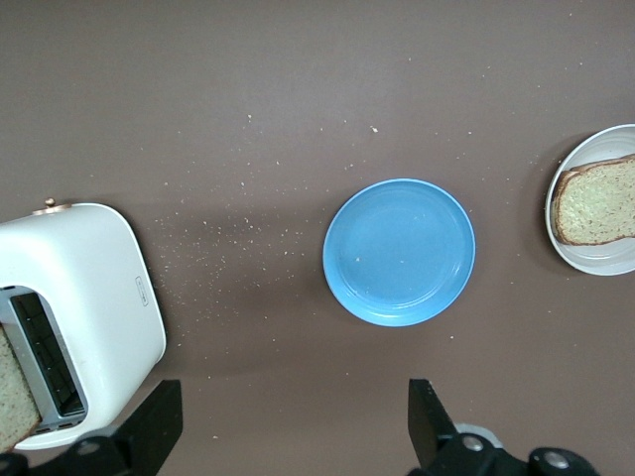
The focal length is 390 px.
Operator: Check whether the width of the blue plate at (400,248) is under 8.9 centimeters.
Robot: No
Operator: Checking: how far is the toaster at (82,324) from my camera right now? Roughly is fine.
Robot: 35 centimeters or so.
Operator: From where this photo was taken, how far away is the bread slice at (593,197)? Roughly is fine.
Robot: It's roughly 50 centimeters from the lens.
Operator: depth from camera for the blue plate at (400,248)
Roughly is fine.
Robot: Somewhere near 51 centimeters.
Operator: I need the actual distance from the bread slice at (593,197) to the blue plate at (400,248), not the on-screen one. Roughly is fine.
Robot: Just about 26 centimeters.
